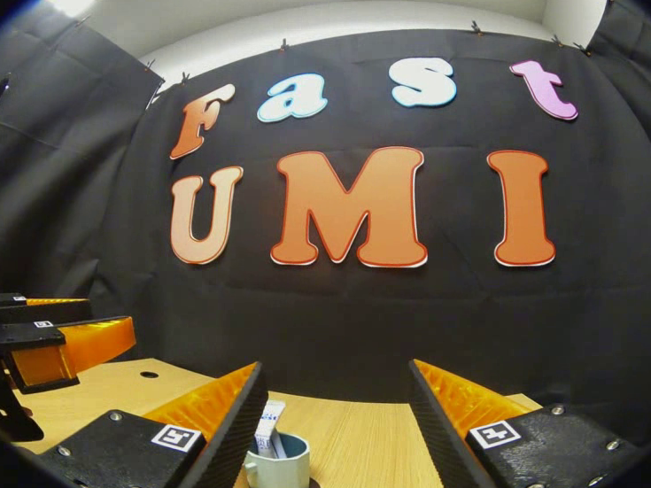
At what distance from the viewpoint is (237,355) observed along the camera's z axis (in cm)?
67.9

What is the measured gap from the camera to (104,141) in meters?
0.815

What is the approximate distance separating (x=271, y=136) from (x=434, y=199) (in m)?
0.504

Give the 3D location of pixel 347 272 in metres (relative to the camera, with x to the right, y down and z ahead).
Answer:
(0.049, 0.072, 0.624)

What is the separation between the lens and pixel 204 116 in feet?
2.976

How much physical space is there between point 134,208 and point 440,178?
104.1 cm

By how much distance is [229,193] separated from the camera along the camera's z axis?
769 mm

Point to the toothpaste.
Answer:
[269,429]

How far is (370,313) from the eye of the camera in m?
0.593

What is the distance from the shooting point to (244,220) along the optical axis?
29.02 inches

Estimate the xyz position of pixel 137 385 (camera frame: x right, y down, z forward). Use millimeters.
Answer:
(-489, 414, 521)

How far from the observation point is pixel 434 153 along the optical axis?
595 mm

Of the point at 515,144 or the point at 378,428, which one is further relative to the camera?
the point at 515,144

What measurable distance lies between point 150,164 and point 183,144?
17.0 cm

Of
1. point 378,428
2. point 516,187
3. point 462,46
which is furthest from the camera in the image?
point 462,46

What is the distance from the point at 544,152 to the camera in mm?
503

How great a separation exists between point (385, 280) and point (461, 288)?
0.545ft

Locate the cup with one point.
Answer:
(279, 468)

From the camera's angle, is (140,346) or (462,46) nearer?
(462,46)

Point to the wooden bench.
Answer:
[365,466]
